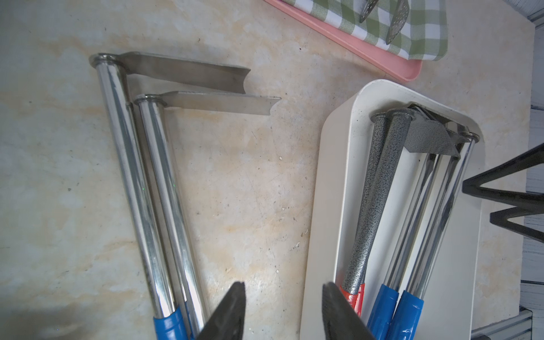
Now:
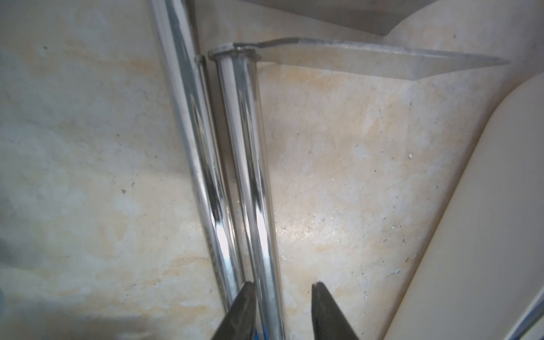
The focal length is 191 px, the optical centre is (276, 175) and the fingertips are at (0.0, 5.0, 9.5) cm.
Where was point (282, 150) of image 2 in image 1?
[190, 157]
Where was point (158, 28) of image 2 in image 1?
[104, 89]
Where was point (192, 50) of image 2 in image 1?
[124, 101]
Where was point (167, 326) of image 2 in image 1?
[94, 316]
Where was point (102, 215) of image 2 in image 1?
[48, 209]
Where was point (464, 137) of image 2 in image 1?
[312, 145]
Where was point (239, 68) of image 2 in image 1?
[151, 108]
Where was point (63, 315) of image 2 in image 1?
out of view
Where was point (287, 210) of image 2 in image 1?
[199, 198]
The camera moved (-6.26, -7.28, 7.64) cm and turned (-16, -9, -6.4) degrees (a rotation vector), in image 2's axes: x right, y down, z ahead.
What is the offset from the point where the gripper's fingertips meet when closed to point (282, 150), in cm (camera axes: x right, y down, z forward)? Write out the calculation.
Match in image 1: (190, 157)
Lens distortion: small
Without the rotation = (190, 157) rotated by (16, 9, 6.4) degrees = (225, 95)
Shift in x = 225 - 282 = -57 px
Pixels from centre = 225 - 276 = -51 px
Depth = (focal length * move right - pixels from centre * move ahead) / shift = (191 * (-6.26) - (-51) * 7.64) / (-57) = (-1195.66 - (-389.64)) / (-57) = -806.02 / (-57) = 14.1 cm
Right of the camera ~ 0.5 cm
Down from the camera ~ -1.7 cm
Offset = (right, down, depth) - fingertips = (0.5, -1.7, 14.1) - (0.0, 5.0, 9.5) = (0.5, -6.7, 4.6) cm
Between the fingers? no
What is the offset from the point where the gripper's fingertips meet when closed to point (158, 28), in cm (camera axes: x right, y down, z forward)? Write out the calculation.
Match in image 1: (104, 89)
Lens distortion: small
Without the rotation = (104, 89) rotated by (16, 9, 6.4) degrees = (140, 11)
Shift in x = 140 - 158 = -18 px
Pixels from centre = 140 - 276 = -136 px
Depth = (focal length * move right - pixels from centre * move ahead) / shift = (191 * (-6.26) - (-136) * 7.64) / (-18) = (-1195.66 - (-1039.04)) / (-18) = -156.62 / (-18) = 8.7 cm
Right of the camera ~ -5.4 cm
Down from the camera ~ -6.3 cm
Offset = (right, down, depth) - fingertips = (-5.4, -6.3, 8.7) - (0.0, 5.0, 9.5) = (-5.4, -11.3, -0.8) cm
Between the fingers? no
